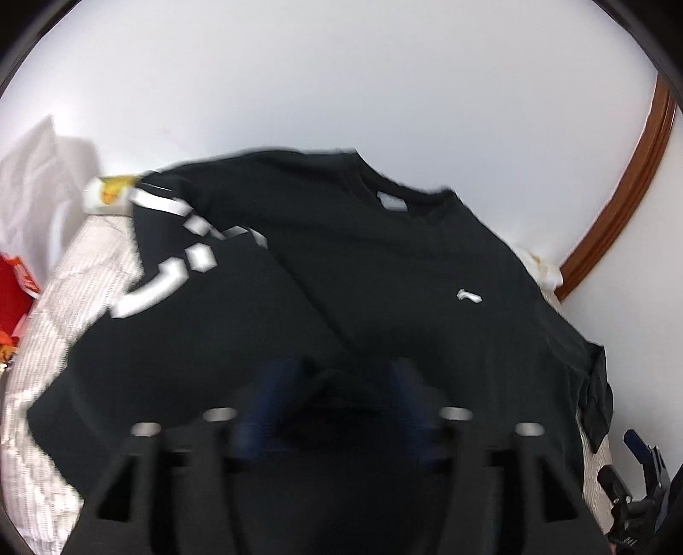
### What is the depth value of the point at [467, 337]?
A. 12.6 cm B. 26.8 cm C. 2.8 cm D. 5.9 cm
B

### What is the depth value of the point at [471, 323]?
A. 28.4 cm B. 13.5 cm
A

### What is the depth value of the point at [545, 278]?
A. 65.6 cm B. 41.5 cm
B

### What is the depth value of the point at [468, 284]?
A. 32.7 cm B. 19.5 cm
A

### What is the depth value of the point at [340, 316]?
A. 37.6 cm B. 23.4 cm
B

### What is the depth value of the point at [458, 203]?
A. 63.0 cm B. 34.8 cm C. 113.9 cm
B

